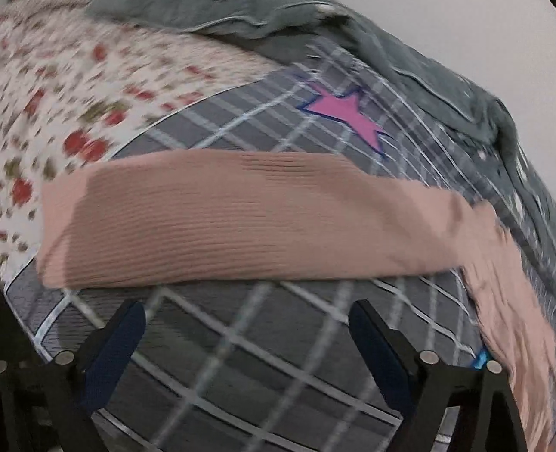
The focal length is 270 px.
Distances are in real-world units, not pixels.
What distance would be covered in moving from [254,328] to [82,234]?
0.107 meters

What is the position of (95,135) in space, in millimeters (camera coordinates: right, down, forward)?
(-127, -66, 147)

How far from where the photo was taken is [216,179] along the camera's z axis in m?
0.161

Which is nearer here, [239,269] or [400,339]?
[400,339]

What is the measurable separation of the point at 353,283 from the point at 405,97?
1.243ft

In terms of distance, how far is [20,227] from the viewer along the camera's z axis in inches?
4.28

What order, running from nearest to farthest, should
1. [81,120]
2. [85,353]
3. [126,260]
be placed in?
[85,353], [126,260], [81,120]

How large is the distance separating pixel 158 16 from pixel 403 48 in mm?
489

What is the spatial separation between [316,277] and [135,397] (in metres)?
0.117

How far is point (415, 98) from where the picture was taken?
398mm

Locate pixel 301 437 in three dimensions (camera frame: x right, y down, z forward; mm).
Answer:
(16, 109, 105)

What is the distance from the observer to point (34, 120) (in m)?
0.132

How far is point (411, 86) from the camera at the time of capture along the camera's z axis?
0.393 meters

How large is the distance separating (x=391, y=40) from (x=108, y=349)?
0.639 metres

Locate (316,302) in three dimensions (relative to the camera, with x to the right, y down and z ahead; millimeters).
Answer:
(22, 43, 144)

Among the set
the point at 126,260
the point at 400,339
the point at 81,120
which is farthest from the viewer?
the point at 81,120

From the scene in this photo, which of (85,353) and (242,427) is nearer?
(85,353)

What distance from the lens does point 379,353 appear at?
0.083m

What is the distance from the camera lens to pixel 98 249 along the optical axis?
117 millimetres

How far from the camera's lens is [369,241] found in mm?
182

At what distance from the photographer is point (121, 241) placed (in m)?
0.122

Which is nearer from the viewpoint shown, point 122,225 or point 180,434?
point 180,434

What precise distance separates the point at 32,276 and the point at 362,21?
65.6 centimetres
